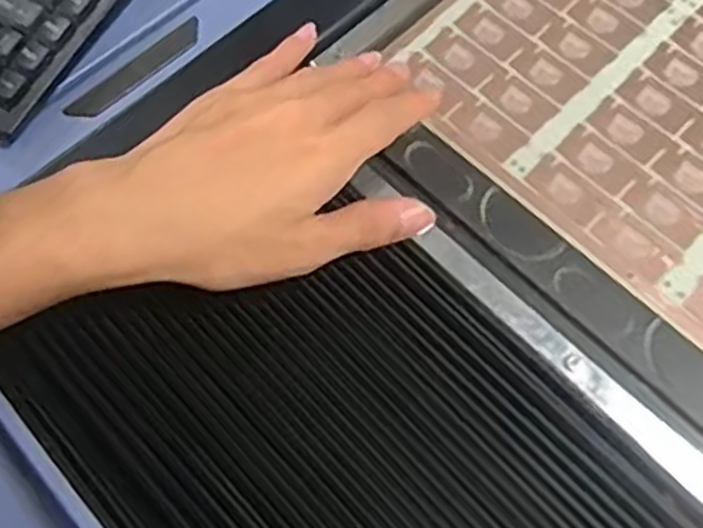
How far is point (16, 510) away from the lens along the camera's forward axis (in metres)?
0.35

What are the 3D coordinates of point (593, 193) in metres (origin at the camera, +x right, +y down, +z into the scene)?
(0.111, -0.035, 0.402)

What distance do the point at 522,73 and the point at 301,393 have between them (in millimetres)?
197

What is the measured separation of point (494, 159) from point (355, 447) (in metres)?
0.15

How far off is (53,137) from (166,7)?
9.7cm

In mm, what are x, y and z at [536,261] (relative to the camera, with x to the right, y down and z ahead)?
(82, -3, 390)

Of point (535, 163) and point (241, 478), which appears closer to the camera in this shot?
point (241, 478)

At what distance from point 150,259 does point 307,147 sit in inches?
3.08

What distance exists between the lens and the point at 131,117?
0.39 metres

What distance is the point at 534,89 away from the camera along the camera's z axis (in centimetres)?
42.3

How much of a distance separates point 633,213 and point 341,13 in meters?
0.17

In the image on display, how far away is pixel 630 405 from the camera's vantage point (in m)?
0.37

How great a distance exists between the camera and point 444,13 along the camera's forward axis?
435 millimetres

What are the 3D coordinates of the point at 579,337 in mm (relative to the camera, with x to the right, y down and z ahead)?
(95, 29, 377)

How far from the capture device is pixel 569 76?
42.7cm

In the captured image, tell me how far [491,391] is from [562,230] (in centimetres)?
8.2

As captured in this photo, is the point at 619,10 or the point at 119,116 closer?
the point at 119,116

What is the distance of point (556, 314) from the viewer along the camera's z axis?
0.38 meters

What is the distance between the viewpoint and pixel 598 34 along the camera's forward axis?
43.8cm

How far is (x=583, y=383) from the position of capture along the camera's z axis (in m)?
0.37
